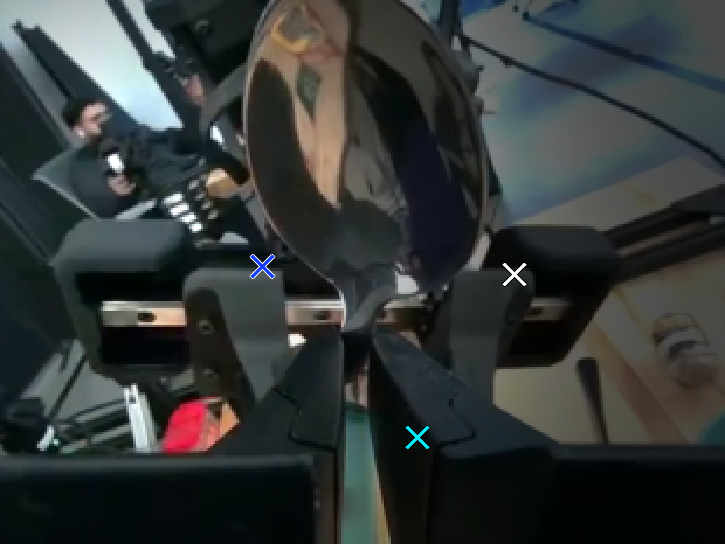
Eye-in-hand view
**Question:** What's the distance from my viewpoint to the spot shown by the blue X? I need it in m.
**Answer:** The camera is 0.158 m from the spot shown by the blue X.

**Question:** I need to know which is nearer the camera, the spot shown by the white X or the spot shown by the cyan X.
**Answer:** I'd say the spot shown by the cyan X.

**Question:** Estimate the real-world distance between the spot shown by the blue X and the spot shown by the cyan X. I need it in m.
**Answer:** Estimated: 0.099 m.

